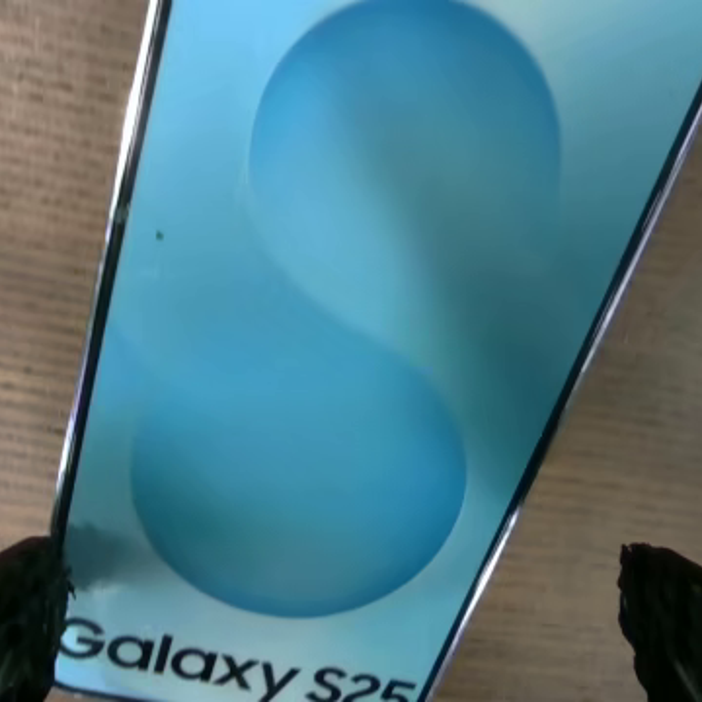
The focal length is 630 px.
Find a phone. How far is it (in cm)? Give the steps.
Location: (396, 168)
Opposite edges: (98, 288), (577, 377)
Apparent size = √((577 − 98)² + (377 − 288)²) = 487 px
Real size ≈ 7.1 cm
Depth = focal length × real size ÷ apparent size = 630 × 7.1 ÷ 487 = 9.2 cm
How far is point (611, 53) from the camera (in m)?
0.081
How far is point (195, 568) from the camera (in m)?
0.101
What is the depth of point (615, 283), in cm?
9.2
